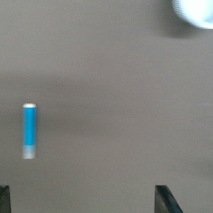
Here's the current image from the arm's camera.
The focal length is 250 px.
Query: From the camera, how far is the spot at (x=63, y=23) in centimeters? Answer in JSON.
Result: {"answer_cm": 45}
Query: Report the depth value at the spot at (x=138, y=154). Report lengths in centimeters. Answer in JSON.
Result: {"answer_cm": 53}
Query: Estimate the camera's range to the spot at (x=147, y=108). Report lengths in centimeters. Answer in JSON.
Result: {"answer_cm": 49}
Query: What's the camera's distance to the spot at (x=94, y=128) in centimeters? Answer in JSON.
Result: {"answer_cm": 52}
Query: I need to know: is the spot at (x=86, y=197) nearer the camera than the spot at (x=127, y=115) is? Answer in JSON.
Result: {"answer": false}
